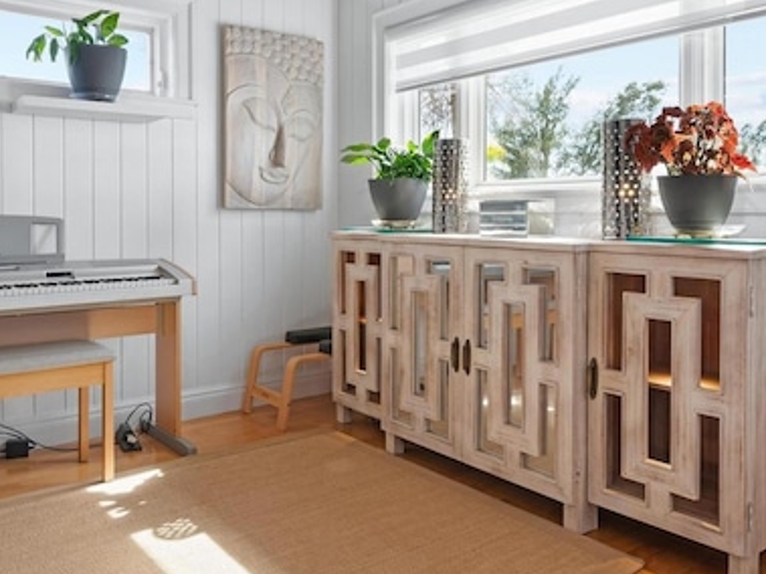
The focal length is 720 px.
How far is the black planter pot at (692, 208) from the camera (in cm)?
217.2
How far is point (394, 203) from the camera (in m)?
3.350
